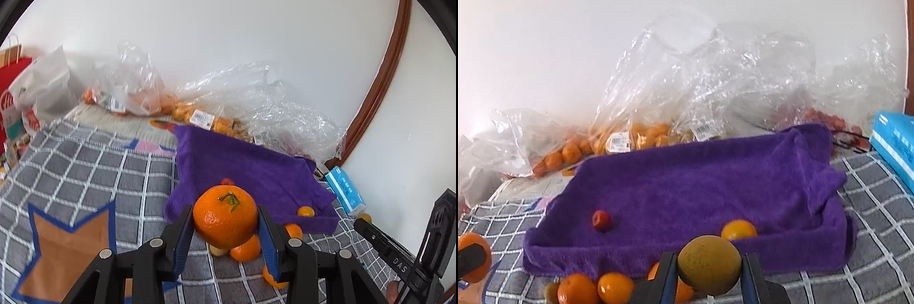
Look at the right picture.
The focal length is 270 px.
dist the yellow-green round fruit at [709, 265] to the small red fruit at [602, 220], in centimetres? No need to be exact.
23 centimetres
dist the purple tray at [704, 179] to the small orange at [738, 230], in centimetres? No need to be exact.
14 centimetres
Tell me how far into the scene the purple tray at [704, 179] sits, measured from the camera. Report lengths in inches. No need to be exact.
14 inches
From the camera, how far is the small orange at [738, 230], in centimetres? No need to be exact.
24 centimetres
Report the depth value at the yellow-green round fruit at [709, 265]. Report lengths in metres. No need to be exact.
0.11 metres
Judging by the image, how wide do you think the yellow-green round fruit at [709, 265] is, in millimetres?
27 millimetres
